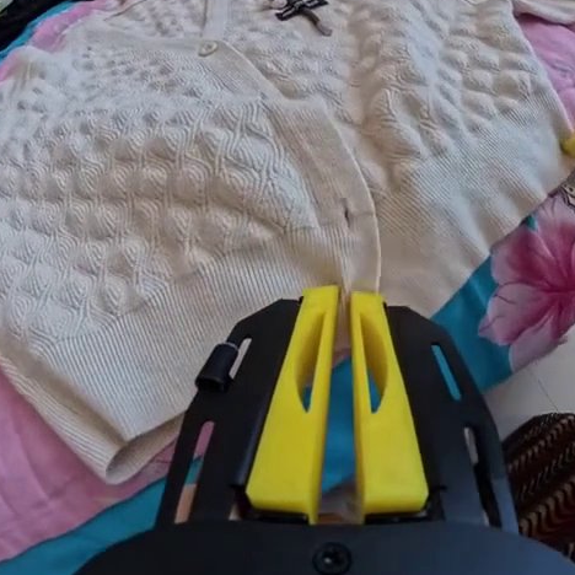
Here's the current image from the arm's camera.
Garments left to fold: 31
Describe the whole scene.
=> A cream knitted cardigan is spread out on a colourful floral cloth with pink and turquoise areas. A black gripper with yellow fingers reaches in from the bottom, with its tips at the garment's lower front edge. Part of a tiled floor and a dark patterned fabric show at the right.
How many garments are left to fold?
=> There are 31 garments left to fold.
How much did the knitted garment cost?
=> Can't tell from the photo.
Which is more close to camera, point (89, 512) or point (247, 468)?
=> point (247, 468)
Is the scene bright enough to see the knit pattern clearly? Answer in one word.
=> Yes
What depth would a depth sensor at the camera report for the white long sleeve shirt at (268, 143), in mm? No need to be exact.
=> 201mm
